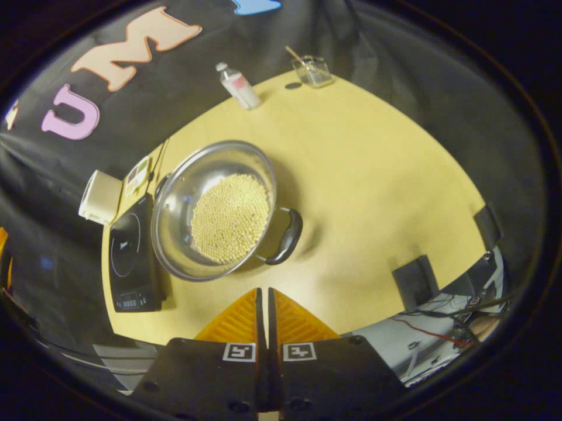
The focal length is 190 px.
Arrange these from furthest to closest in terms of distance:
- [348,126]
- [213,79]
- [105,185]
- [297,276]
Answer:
[105,185] > [213,79] > [348,126] > [297,276]

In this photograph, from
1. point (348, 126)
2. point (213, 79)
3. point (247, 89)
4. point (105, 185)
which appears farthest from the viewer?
point (105, 185)

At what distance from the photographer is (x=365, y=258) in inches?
9.19

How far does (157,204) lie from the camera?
0.31 m

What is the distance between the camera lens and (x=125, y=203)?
21.91 inches

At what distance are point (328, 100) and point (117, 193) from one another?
2.918ft

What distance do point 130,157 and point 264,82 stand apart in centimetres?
64.5

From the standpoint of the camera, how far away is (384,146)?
11.38 inches

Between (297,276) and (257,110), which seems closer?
(297,276)

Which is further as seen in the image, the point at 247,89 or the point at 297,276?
the point at 247,89

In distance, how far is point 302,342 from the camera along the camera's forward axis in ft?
0.21

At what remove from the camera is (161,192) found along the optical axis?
0.32 metres

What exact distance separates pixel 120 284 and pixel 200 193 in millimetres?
375

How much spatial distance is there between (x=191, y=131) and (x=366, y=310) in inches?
28.53

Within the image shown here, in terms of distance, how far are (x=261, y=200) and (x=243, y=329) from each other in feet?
0.88

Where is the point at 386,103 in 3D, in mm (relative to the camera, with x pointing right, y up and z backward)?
(261, 291, -326)

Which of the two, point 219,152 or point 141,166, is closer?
point 219,152

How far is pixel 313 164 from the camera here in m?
0.33

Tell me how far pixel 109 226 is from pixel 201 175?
24.22 inches

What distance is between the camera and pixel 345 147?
31.7cm

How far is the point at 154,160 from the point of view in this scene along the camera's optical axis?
1.883 ft

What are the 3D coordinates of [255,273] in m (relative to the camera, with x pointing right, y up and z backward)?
(-0.039, -0.114, -0.280)

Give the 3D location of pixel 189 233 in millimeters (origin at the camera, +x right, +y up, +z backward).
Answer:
(-186, -52, -349)
